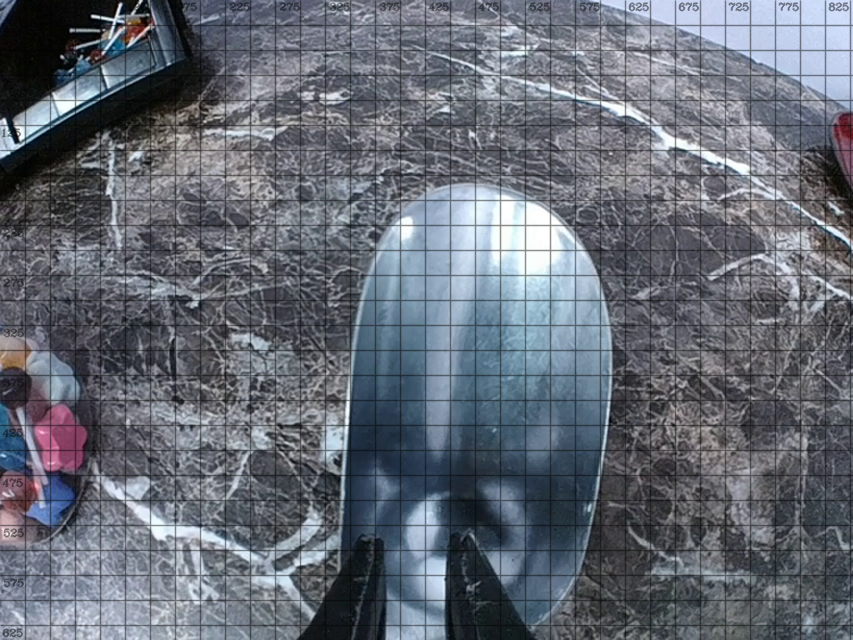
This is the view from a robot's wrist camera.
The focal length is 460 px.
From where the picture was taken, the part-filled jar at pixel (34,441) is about 4.4 inches away.
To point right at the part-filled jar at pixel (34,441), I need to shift 5.1 inches left and 0.1 inches up.
